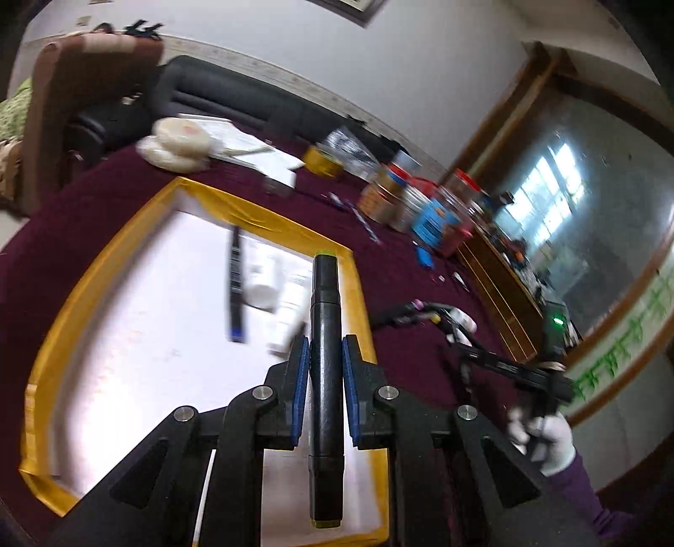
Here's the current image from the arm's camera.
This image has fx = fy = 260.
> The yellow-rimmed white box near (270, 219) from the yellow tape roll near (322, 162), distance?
386 mm
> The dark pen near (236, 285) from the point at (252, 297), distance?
18 mm
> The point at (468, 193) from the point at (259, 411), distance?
674 mm
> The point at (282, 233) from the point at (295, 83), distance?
1602 mm
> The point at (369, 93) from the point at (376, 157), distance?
489 mm
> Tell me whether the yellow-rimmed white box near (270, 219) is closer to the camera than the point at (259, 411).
no
